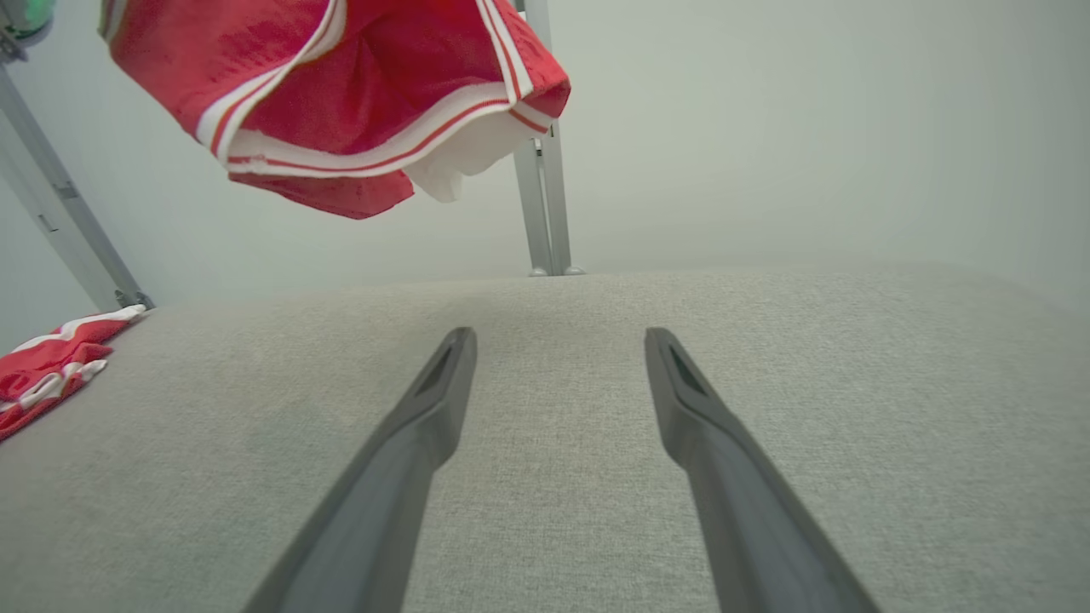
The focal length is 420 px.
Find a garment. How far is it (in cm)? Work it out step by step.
Position in the image: (346, 96)
Edges: (168, 109), (562, 109)
Size in the image = 562 − 168 = 394 px
Physical size ≈ 17.3 cm
Depth = focal length × physical size / size in the image = 420 × 17.3 / 394 = 18.4 cm
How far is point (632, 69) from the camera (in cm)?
59.4
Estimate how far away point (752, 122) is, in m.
0.603
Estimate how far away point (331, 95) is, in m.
0.194
